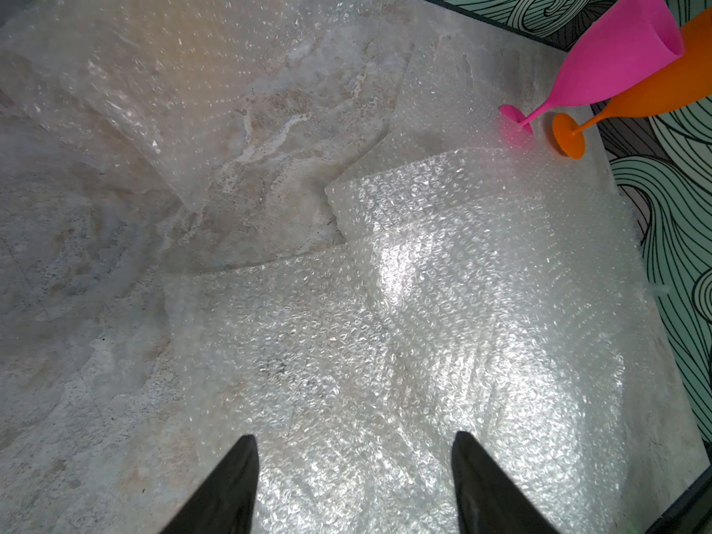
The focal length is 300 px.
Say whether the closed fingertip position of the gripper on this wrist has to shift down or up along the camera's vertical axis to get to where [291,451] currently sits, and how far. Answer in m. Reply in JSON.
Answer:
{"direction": "down", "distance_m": 0.079}

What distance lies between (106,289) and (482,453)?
9.42 inches

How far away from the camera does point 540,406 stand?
267mm

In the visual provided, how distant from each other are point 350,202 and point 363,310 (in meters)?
0.09

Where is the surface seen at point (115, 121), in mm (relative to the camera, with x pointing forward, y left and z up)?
(154, 123, 70)

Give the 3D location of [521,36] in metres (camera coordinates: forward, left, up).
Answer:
(0.529, -0.289, 0.377)

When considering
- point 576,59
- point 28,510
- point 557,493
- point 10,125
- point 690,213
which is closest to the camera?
point 28,510

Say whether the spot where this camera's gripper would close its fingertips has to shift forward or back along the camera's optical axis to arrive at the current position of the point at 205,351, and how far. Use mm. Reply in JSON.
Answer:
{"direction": "forward", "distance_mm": 122}

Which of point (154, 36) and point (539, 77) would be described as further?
point (539, 77)

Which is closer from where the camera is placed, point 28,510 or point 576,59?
point 28,510

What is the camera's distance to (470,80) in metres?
0.43

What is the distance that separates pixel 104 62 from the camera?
0.488ft

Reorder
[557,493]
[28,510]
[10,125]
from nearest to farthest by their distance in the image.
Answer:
1. [28,510]
2. [10,125]
3. [557,493]

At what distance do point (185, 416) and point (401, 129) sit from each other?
330mm

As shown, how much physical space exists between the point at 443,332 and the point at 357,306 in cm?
8.5

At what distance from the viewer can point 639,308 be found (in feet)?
1.58

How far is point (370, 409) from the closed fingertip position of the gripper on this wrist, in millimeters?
174

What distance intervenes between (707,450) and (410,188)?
0.67 metres

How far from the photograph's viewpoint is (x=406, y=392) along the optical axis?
0.895 feet

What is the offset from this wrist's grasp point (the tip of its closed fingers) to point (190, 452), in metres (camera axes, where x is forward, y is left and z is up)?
(0.104, 0.111, -0.065)

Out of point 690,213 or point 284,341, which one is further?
point 690,213

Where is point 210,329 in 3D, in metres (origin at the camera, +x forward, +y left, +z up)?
(0.221, 0.108, -0.043)

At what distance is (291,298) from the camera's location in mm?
250

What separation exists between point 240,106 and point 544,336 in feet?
1.11

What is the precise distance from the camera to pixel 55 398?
0.18 meters

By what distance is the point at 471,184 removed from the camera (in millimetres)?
269

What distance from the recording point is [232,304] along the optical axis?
23.0 centimetres
